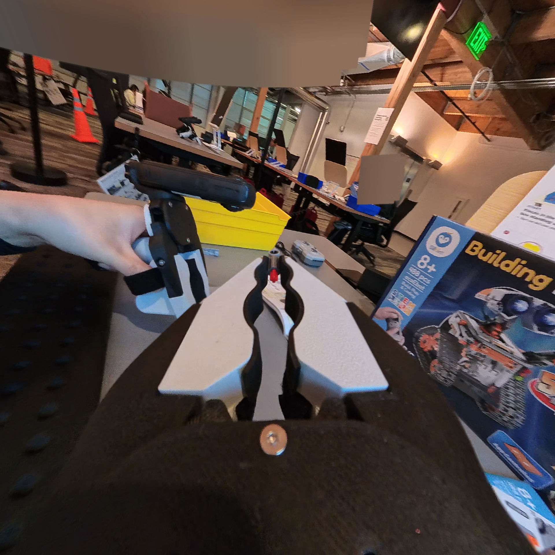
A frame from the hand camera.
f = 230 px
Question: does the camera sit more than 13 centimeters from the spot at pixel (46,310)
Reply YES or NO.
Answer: YES

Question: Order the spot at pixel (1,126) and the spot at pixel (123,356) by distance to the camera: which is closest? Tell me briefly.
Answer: The spot at pixel (123,356) is closer to the camera.

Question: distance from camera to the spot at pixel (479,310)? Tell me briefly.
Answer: Roughly 30.7 centimeters.

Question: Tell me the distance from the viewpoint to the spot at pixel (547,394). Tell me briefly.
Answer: It's 25.2 centimeters away.

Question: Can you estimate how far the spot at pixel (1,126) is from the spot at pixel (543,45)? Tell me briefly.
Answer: Somewhere around 754.1 centimeters.

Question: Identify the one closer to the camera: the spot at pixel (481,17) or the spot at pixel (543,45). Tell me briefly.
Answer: It's the spot at pixel (481,17).

